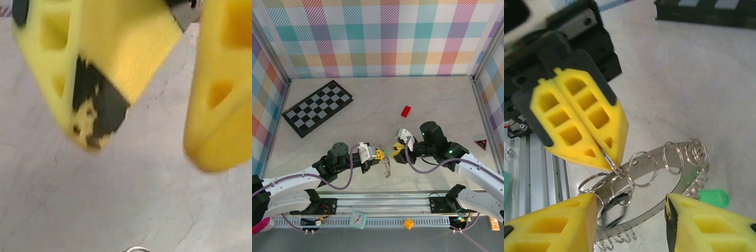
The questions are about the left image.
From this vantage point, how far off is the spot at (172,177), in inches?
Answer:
14.7 inches
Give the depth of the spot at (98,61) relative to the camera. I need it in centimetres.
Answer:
11.5 centimetres
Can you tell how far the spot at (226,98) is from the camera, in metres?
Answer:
0.087 metres
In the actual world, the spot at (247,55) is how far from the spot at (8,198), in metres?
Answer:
0.317 metres
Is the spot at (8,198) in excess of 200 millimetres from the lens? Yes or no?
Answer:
Yes
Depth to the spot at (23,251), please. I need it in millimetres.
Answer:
323 millimetres
